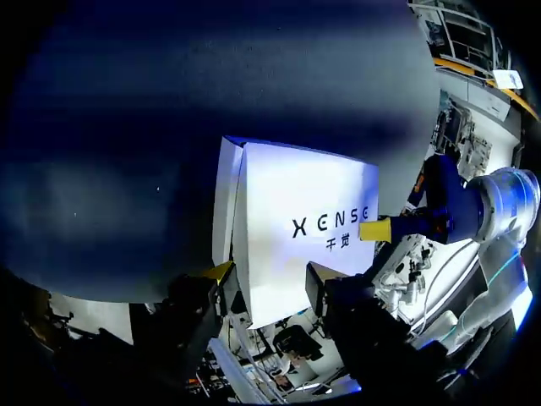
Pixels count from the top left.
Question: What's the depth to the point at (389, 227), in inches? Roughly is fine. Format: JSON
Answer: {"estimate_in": 6}

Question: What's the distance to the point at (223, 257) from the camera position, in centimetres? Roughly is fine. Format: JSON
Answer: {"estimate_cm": 14}

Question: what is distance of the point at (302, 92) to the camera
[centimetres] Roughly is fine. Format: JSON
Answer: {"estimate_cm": 15}

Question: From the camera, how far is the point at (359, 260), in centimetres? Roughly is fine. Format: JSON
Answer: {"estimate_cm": 19}

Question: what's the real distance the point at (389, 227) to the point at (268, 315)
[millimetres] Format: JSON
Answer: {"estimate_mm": 141}

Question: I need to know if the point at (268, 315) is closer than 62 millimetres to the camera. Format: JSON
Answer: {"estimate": false}

